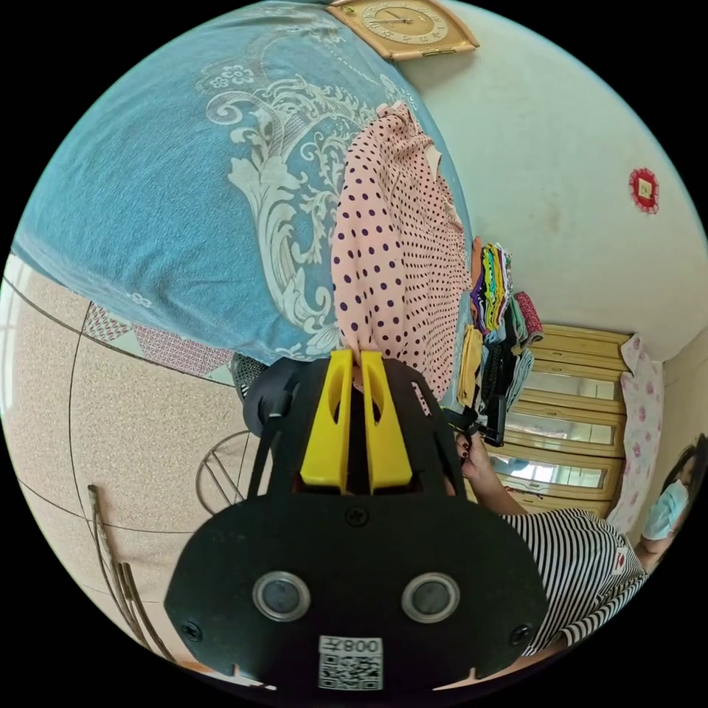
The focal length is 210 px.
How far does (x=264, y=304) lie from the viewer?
0.534ft

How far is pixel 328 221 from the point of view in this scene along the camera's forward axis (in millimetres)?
200

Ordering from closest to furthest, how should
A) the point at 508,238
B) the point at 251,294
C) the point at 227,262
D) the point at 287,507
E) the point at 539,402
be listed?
1. the point at 287,507
2. the point at 227,262
3. the point at 251,294
4. the point at 508,238
5. the point at 539,402

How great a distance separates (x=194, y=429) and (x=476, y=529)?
909 mm

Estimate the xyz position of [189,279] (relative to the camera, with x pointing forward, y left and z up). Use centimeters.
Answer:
(11.8, 12.4, 6.0)

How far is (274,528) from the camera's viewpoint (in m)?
0.043

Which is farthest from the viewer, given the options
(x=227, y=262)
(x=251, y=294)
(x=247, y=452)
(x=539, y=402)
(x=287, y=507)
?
(x=539, y=402)

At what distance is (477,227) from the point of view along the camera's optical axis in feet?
3.377

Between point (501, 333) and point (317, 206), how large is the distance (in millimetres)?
1636

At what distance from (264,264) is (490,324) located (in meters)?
1.405

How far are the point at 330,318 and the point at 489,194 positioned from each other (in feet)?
4.245

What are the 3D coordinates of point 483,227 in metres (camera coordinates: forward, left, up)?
(1.010, -0.814, 0.848)

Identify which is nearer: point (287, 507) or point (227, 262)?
point (287, 507)

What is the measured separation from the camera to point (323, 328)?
213 millimetres

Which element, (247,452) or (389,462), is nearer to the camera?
(389,462)

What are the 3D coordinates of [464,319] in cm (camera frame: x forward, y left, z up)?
(93.2, -54.0, 20.3)

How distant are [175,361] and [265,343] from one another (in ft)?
2.094

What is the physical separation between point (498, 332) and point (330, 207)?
1.598 m

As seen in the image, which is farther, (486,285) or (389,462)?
(486,285)

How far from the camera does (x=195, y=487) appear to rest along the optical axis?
623mm

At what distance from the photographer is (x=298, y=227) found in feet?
0.551

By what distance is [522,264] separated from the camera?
1.132 metres

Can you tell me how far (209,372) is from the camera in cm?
66.3
